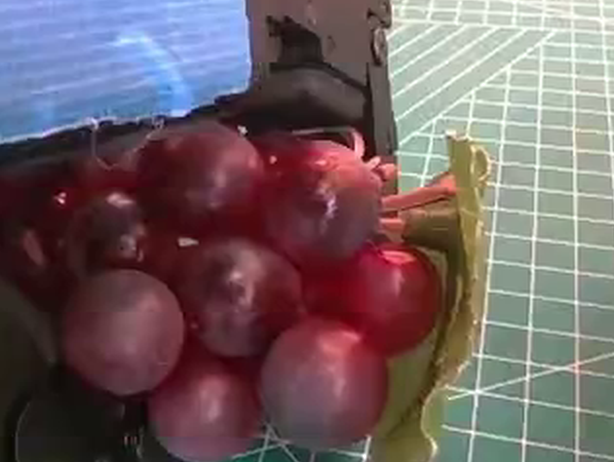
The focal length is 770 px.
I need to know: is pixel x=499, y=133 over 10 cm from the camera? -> yes
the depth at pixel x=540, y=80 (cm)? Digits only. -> 25.3
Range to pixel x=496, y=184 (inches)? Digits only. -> 8.3
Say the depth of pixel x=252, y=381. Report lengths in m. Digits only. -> 0.111
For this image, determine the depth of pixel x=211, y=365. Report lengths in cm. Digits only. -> 11.0
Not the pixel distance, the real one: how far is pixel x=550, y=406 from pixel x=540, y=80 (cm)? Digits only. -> 13.0
